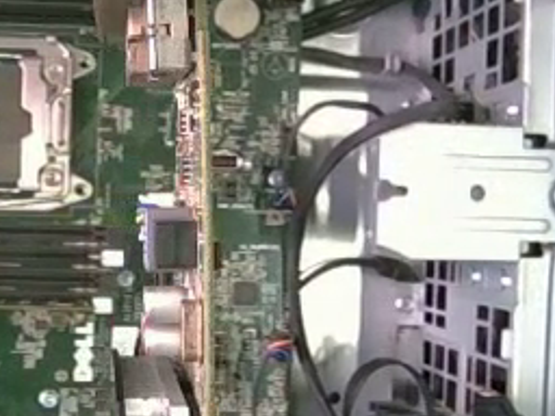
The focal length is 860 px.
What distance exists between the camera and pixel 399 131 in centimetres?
31.7

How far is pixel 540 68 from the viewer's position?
13.03 inches

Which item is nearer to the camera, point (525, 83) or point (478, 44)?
point (525, 83)

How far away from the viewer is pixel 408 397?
411mm

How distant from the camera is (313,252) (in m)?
0.40

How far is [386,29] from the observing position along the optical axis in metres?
0.42

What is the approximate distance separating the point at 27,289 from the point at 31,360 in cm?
3.2

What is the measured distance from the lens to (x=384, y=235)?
31.4 centimetres

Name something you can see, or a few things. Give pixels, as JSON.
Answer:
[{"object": "gpu", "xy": [168, 354]}]

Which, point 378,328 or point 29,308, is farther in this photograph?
point 378,328

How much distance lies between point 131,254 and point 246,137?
0.240ft

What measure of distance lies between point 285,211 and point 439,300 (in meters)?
0.08

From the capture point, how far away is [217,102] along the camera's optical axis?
0.38 m

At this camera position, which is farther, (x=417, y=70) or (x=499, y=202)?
(x=417, y=70)

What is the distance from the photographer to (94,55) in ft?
1.21

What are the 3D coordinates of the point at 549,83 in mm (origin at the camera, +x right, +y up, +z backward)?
(96, 45, -331)

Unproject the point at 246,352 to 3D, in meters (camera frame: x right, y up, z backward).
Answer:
(-0.015, -0.064, -0.383)

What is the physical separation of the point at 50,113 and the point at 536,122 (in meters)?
0.19
